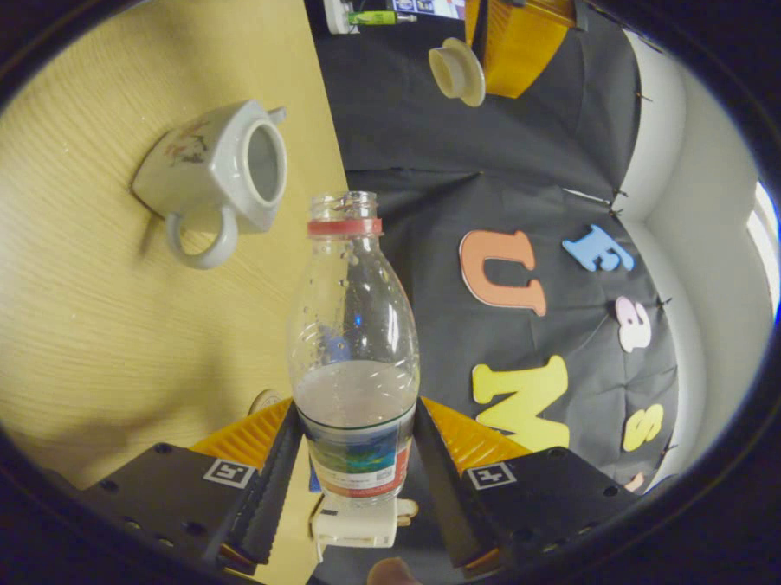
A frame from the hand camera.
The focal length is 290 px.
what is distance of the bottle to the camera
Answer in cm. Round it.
10 cm.

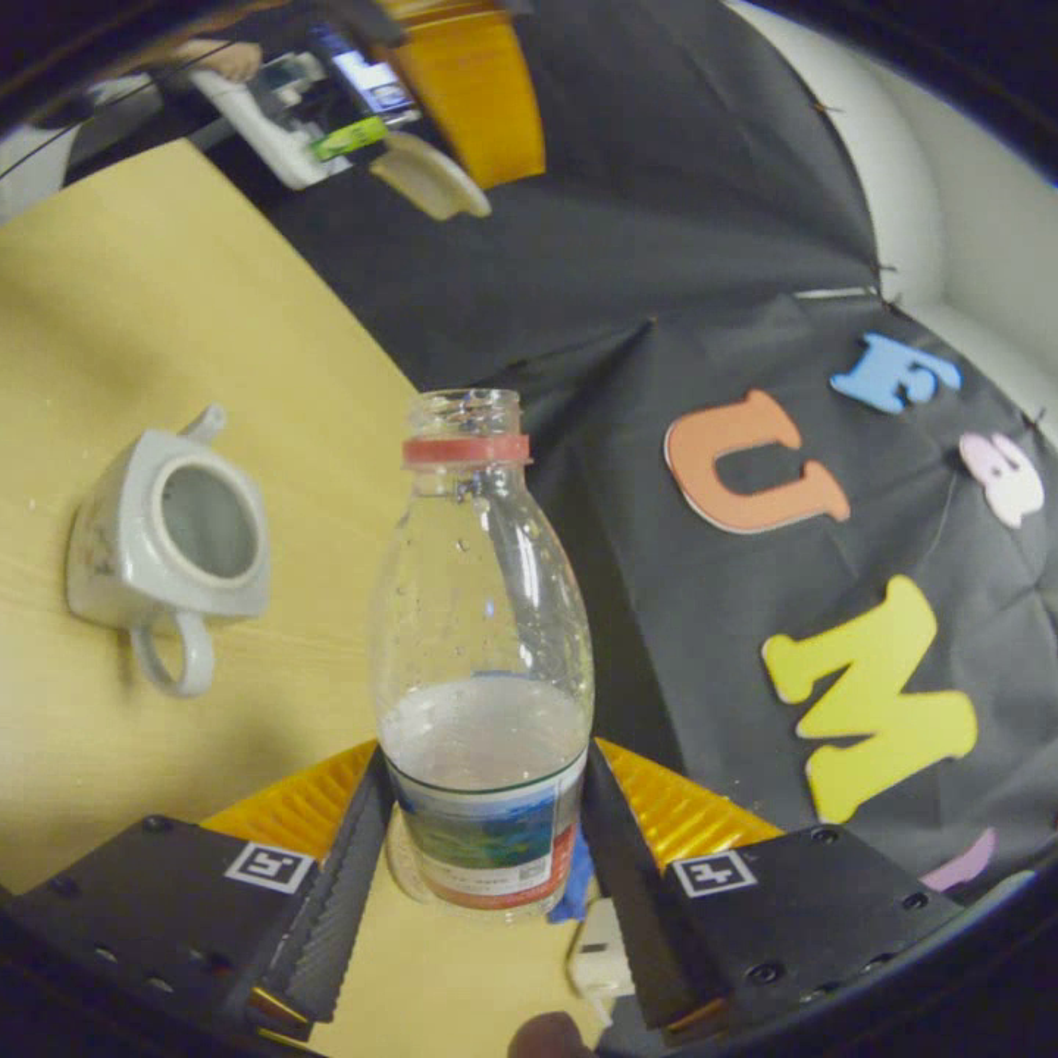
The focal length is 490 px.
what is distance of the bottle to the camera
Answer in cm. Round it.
10 cm.

